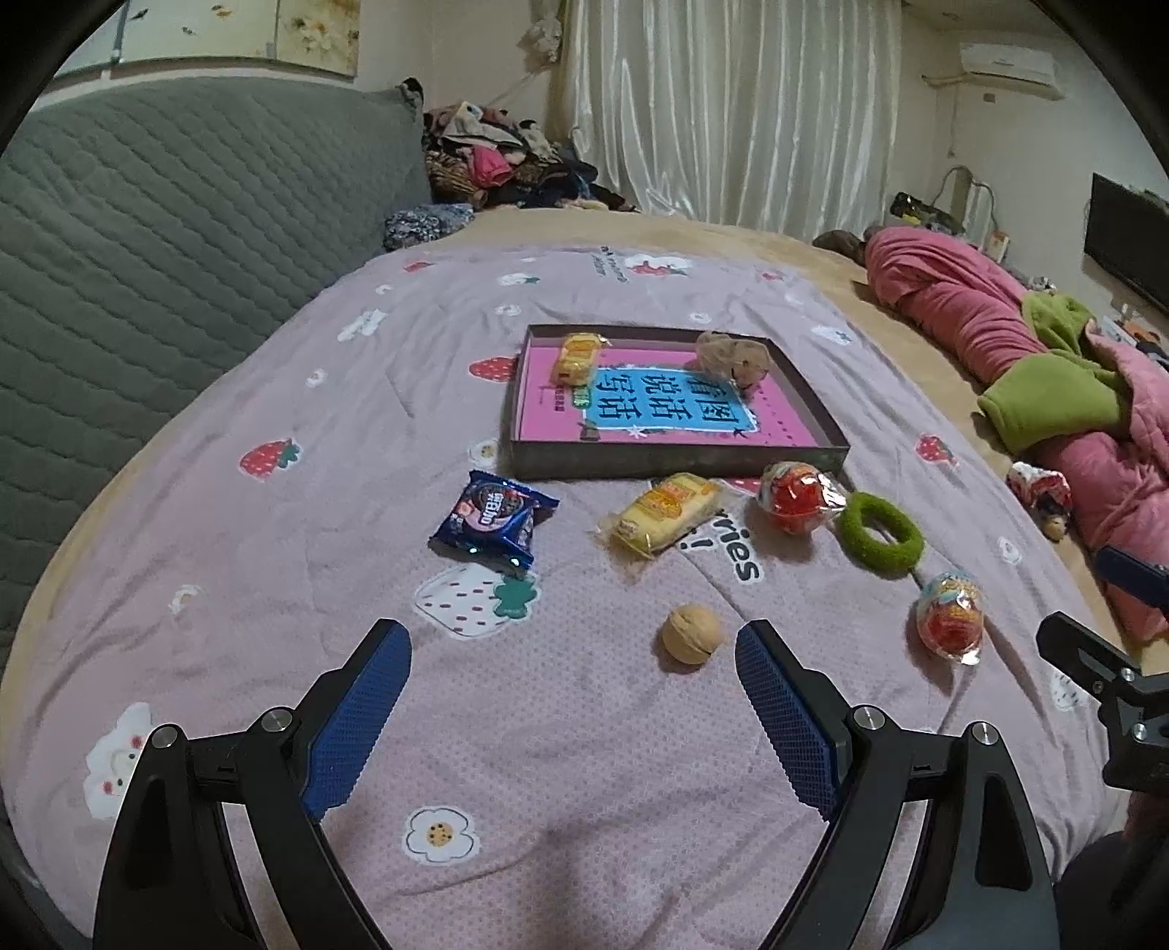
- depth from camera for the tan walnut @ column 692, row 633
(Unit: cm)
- It's 23.2 centimetres away.
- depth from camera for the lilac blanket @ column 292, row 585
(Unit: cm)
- It's 25.8 centimetres away.
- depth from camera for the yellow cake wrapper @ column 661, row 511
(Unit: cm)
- It's 29.9 centimetres away.
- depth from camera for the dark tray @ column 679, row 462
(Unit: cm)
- It's 36.1 centimetres away.
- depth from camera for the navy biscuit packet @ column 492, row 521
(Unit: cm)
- It's 28.9 centimetres away.
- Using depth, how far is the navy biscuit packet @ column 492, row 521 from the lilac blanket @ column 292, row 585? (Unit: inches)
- They're about 5.8 inches apart.
